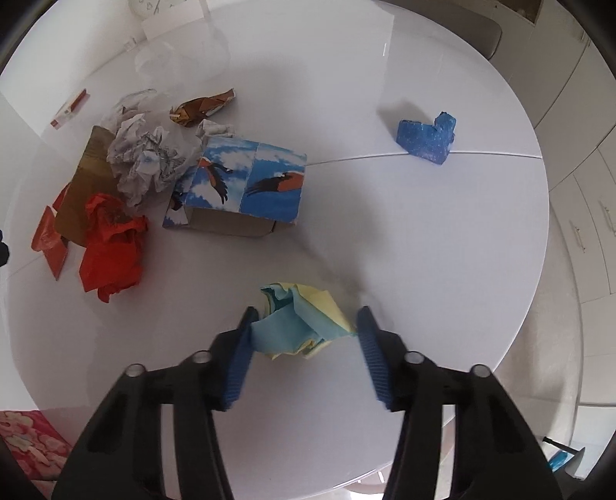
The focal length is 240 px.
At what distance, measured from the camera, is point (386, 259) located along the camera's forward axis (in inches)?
5.33

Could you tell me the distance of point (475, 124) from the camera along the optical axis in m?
0.172

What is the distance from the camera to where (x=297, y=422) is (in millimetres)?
110

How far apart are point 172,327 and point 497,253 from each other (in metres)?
0.229

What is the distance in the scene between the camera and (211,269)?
0.139 m

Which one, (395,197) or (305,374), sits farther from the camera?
(395,197)

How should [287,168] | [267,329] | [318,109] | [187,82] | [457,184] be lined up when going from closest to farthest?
[267,329], [287,168], [457,184], [318,109], [187,82]

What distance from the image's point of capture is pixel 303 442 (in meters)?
0.106

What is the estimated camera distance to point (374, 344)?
3.49 inches

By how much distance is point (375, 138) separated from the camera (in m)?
0.164

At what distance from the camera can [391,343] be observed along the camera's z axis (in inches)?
3.36

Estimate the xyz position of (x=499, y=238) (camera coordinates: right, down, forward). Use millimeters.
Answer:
(146, -12, 136)

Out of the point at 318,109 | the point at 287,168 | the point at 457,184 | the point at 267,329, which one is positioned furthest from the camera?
the point at 318,109

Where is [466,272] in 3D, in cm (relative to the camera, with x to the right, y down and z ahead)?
(10.5, 1.2, 13.0)

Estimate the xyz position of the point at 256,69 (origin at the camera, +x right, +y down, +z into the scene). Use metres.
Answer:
(-0.057, -0.212, 0.207)

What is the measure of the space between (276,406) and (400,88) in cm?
29.0

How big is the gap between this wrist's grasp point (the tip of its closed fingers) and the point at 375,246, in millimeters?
59

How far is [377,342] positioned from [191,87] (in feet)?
1.022

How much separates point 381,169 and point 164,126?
0.698 ft

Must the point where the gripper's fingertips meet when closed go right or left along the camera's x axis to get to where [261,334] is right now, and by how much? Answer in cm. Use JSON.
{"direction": "left", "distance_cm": 2.1}

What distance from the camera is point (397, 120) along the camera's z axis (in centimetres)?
17.1

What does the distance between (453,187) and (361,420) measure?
17.0 cm

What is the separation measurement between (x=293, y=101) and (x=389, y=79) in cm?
11.5

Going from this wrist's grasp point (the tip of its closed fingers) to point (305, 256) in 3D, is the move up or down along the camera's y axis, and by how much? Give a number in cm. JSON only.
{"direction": "up", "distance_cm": 3.5}

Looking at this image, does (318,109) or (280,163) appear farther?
(318,109)

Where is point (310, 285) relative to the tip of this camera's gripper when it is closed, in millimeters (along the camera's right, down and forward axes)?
(1, -19, 4)
